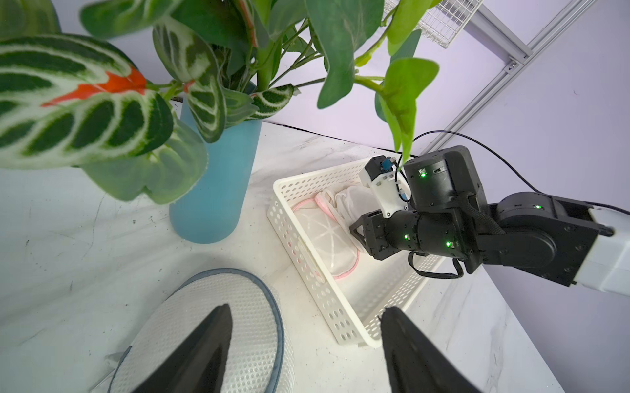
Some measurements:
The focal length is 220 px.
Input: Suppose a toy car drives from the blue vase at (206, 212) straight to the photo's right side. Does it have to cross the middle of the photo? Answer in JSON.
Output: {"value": "yes"}
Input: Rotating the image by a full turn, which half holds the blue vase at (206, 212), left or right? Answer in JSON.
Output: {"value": "left"}
